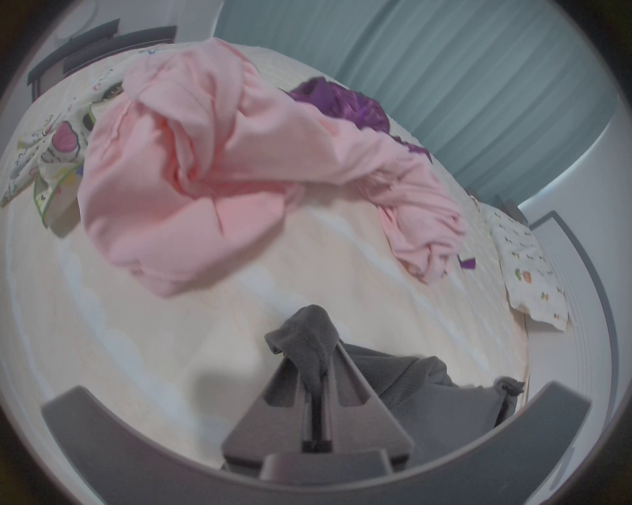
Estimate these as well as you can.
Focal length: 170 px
- farther from camera: the spot at pixel (300, 176) or the spot at pixel (406, 282)? Answer in a sentence.
- Of the spot at pixel (300, 176) and the spot at pixel (406, 282), the more remote from the camera is the spot at pixel (406, 282).
- how far away is the spot at pixel (291, 151) from the camera in this shot
Answer in a sentence.
- The spot at pixel (291, 151) has a depth from the camera of 84 millimeters.
- What is the true 3D distance from the spot at pixel (233, 246) to the spot at pixel (291, 151)? Answer in a sentence.
- The distance separating the spot at pixel (233, 246) and the spot at pixel (291, 151) is roughly 60 millimeters.
- How far does the spot at pixel (300, 176) sit from the spot at pixel (194, 204)? Answer in a sentence.
- The spot at pixel (194, 204) and the spot at pixel (300, 176) sit about 64 millimeters from each other.
